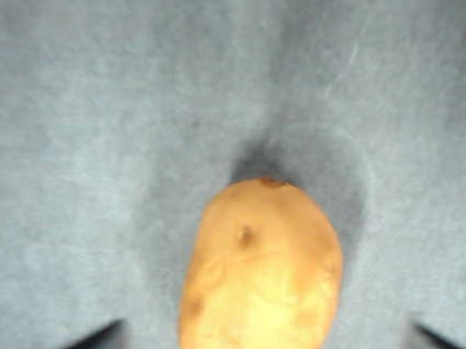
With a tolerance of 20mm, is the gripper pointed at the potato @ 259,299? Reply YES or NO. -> YES.
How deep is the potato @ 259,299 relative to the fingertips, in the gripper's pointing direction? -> 3.0cm.
